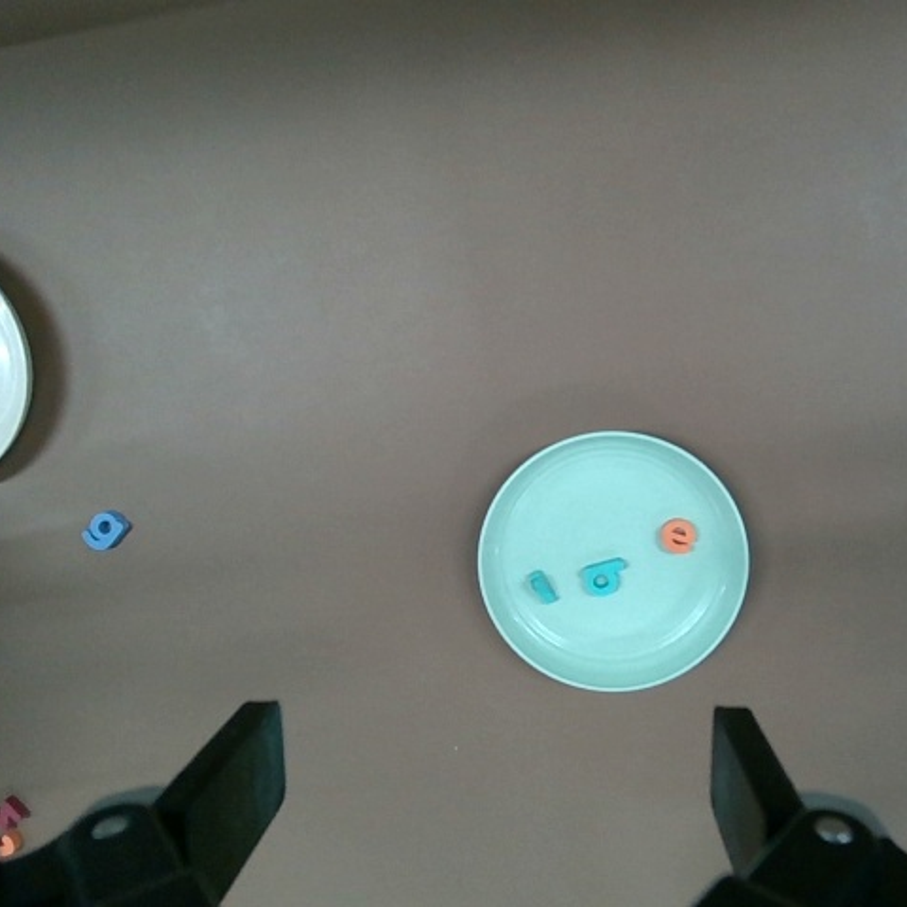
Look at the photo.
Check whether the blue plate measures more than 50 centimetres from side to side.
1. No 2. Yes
1

